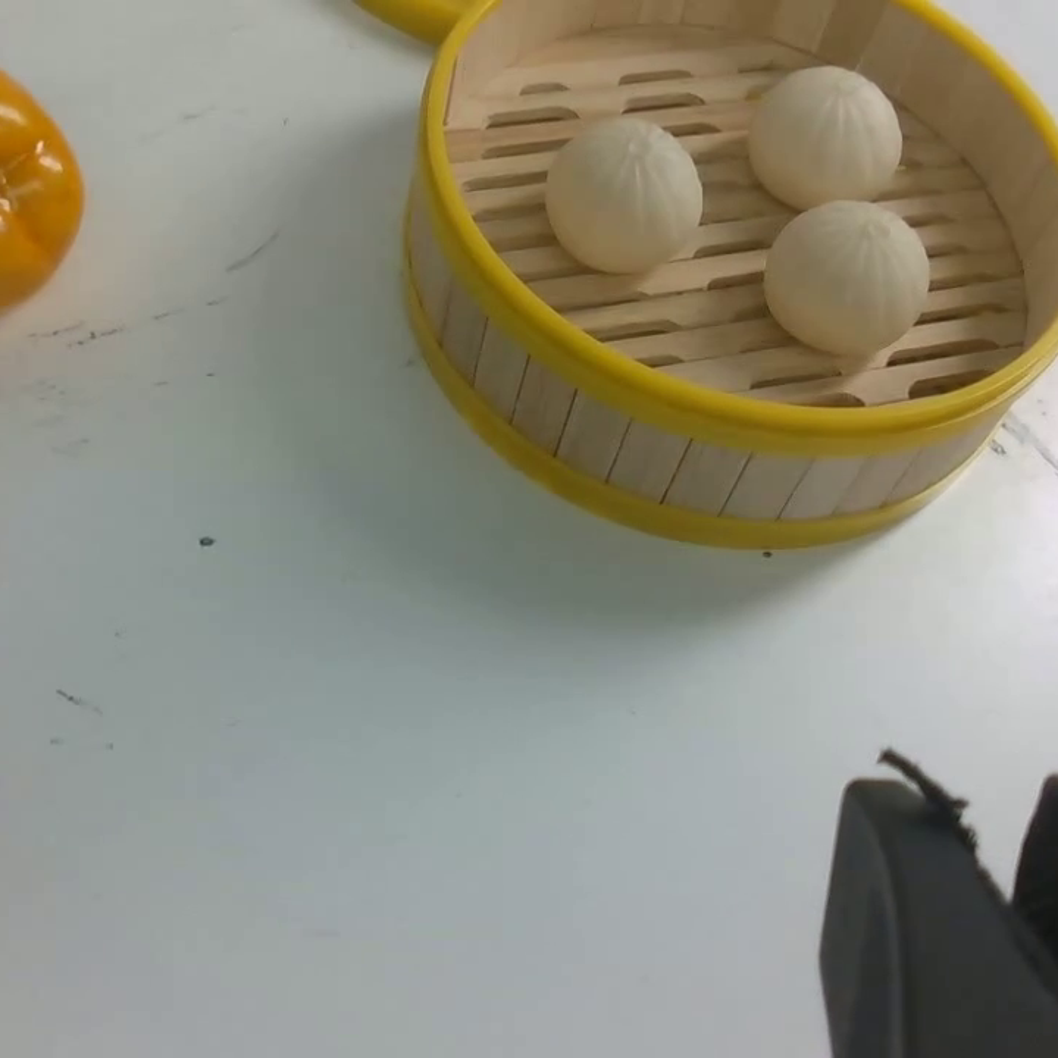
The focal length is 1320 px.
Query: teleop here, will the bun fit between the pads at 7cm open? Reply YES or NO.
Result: YES
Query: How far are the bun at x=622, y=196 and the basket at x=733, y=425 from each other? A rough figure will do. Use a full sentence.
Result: distance from the bun to the basket is roughly 9cm
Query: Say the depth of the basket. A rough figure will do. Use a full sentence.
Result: From the lens, the basket is about 36cm away.
